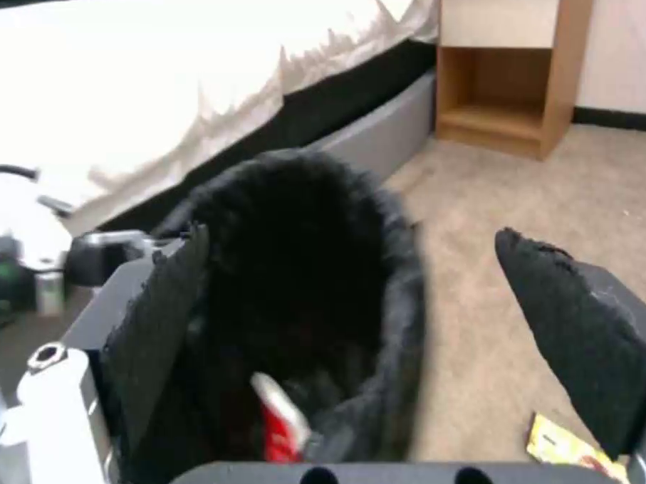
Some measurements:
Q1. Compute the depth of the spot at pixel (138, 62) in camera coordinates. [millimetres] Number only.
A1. 640

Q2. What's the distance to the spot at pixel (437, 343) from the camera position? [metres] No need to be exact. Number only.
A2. 0.71

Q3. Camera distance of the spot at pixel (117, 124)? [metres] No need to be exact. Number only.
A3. 0.63

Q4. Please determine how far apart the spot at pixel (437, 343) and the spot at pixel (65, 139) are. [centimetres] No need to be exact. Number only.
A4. 74

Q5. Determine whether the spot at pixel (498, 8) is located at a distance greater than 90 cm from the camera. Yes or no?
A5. yes

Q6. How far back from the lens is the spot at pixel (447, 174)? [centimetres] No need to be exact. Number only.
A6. 120

